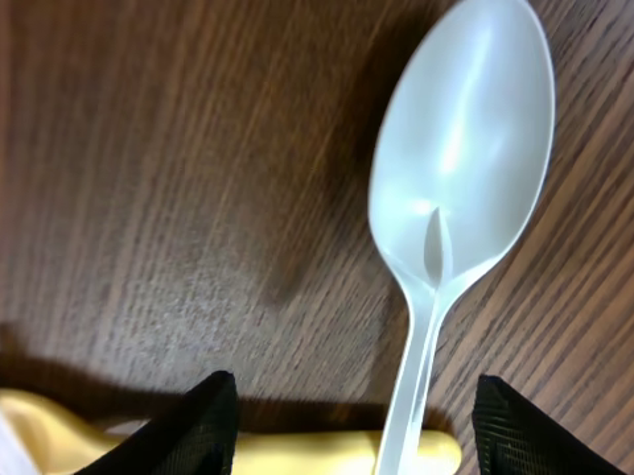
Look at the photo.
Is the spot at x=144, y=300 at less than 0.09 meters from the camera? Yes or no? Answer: No
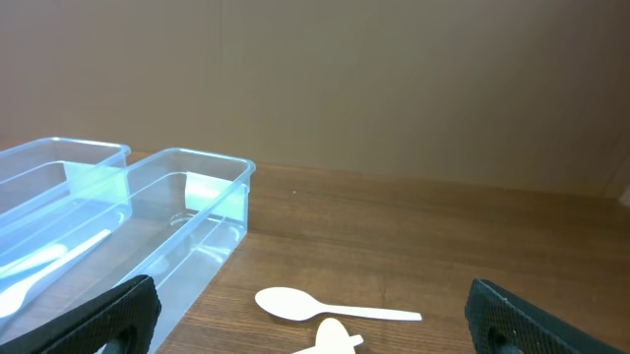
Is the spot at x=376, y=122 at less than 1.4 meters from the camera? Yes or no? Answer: Yes
